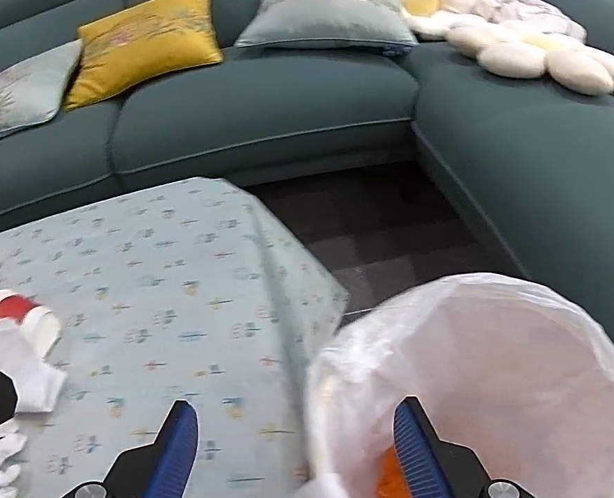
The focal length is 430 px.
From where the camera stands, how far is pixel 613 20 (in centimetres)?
102.5

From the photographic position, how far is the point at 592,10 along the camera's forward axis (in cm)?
109.5

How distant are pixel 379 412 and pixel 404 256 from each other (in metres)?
0.720

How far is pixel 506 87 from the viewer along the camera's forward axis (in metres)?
0.801

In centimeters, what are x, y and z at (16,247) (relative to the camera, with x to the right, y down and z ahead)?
(-38.2, -1.4, 47.9)

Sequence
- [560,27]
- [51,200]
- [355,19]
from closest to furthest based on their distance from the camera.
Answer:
[51,200]
[355,19]
[560,27]

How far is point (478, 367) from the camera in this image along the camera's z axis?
14.79 inches

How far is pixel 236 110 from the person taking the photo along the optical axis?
88.7 cm

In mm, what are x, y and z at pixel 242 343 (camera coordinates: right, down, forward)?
(-52, 75, 339)

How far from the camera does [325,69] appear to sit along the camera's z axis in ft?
3.076

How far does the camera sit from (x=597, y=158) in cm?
59.6

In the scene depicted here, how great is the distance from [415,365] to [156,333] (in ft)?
0.749

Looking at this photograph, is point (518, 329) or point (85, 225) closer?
point (518, 329)

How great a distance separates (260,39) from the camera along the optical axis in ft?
3.241

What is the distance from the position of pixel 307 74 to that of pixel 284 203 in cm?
41.4

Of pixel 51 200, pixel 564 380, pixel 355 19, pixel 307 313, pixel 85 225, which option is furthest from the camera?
pixel 355 19

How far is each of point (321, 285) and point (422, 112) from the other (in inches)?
20.48

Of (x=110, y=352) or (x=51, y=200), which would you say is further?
(x=51, y=200)

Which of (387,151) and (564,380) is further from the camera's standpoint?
(387,151)

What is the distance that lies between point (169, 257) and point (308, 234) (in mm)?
727

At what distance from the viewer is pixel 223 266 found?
410mm

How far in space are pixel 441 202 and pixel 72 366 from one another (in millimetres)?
1081

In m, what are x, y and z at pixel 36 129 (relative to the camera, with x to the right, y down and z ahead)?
(-0.662, -0.319, 0.896)
